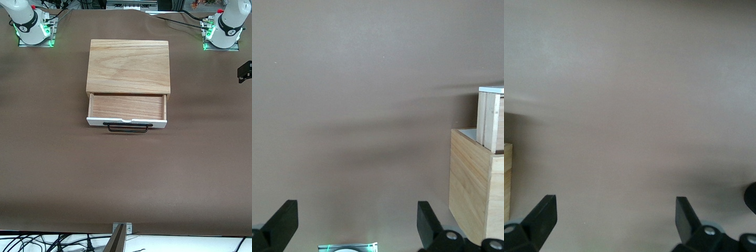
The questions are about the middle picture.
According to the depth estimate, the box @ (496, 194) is 37.8 cm from the camera.
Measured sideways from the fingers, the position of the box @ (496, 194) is 24.4 cm to the right.
